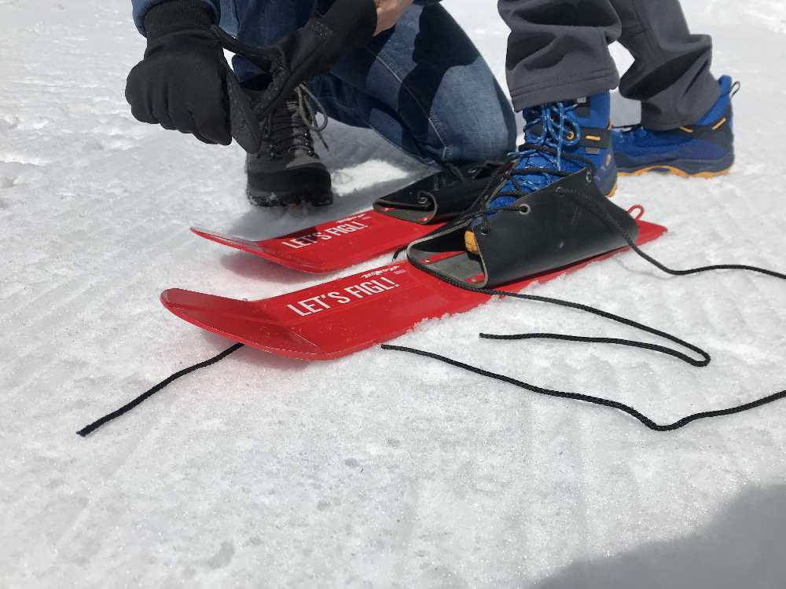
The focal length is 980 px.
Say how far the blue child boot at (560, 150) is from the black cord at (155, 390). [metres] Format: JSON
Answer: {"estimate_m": 0.536}
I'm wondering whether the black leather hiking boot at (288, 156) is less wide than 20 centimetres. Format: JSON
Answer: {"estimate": true}
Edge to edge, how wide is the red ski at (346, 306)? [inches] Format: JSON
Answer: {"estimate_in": 4.5}
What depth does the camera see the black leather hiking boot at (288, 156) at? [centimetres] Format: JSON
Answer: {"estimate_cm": 123.6}
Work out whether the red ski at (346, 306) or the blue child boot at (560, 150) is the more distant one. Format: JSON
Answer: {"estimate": "blue child boot"}
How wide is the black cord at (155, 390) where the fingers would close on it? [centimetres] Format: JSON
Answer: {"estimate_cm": 0.6}
